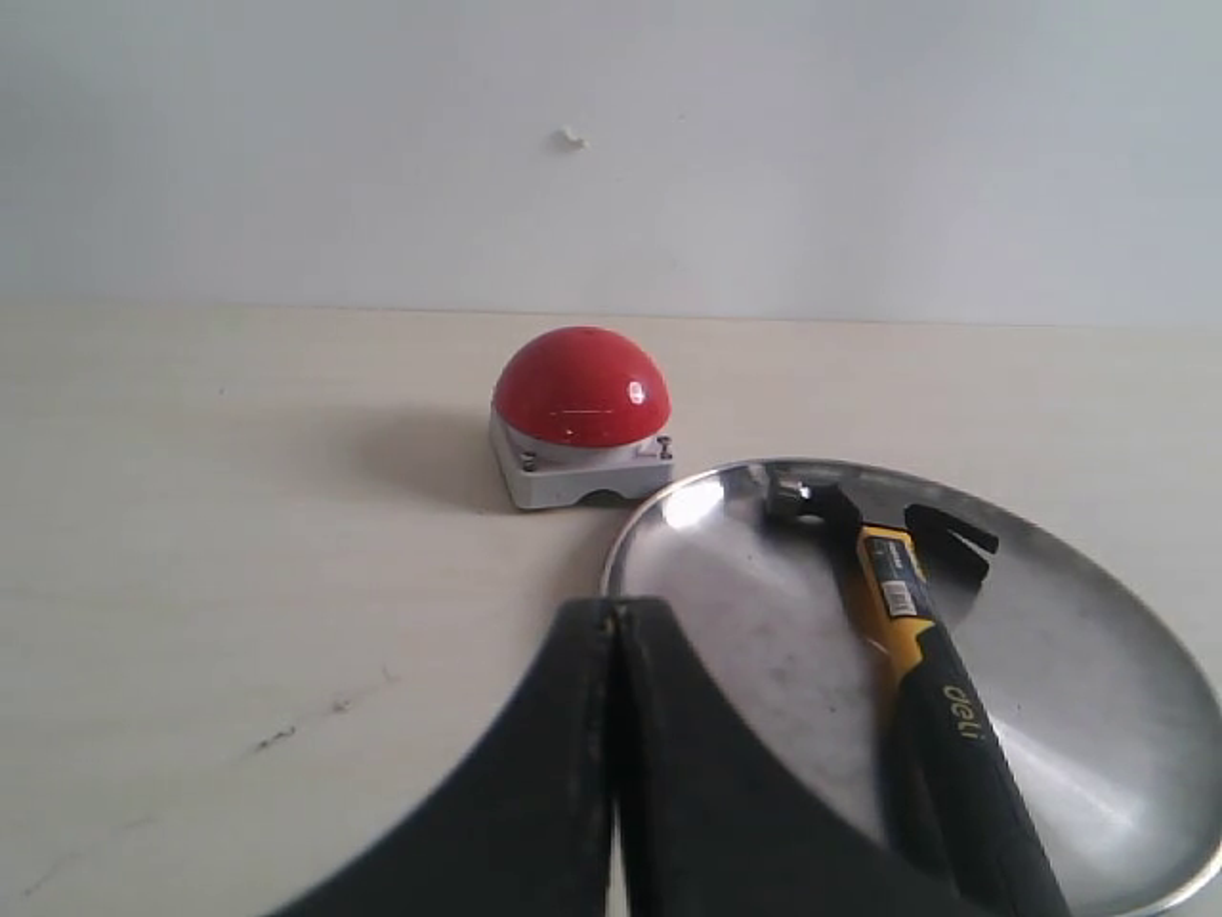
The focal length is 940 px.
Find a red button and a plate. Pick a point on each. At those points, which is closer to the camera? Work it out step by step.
Red button: pixel (579, 386), depth ≈ 46.1 cm
Plate: pixel (1100, 705), depth ≈ 39.4 cm
Depths: 39.4 < 46.1
Closer to the camera: plate
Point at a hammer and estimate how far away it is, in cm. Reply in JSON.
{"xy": [995, 851], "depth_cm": 28.8}
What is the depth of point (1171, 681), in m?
0.41
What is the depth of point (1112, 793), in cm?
35.3
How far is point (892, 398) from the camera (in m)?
0.63
